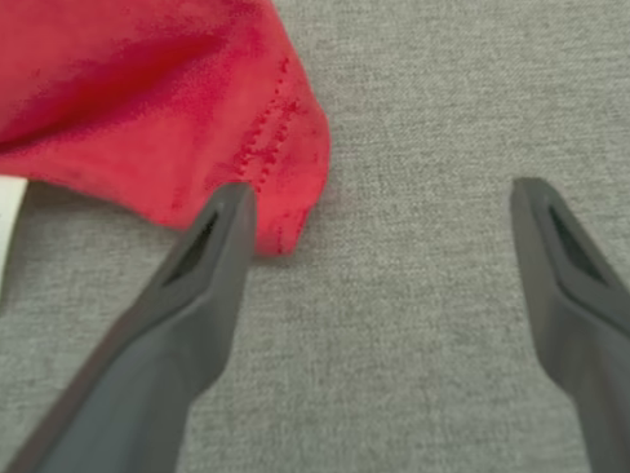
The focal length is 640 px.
Depth of point (116, 29) from the viewer? [cm] Number only.

12.9

Calculate the distance from point (284, 102) to point (25, 300). [cm] Number only.

6.8

Does point (606, 186) sit beyond the 9.9 cm mark from the camera? Answer yes or no.

yes

